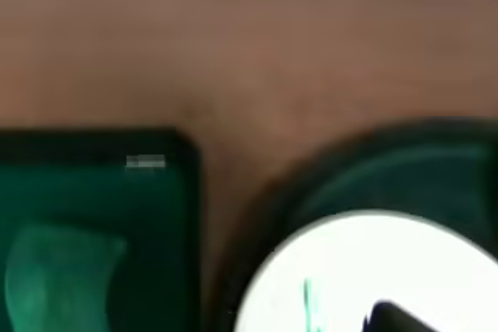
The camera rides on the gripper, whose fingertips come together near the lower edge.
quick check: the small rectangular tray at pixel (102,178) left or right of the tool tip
Left
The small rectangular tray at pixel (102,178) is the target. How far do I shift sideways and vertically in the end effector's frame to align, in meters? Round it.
Left 0.06 meters; down 0.11 meters
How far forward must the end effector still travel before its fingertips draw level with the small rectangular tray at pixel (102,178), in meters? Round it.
0.24 meters
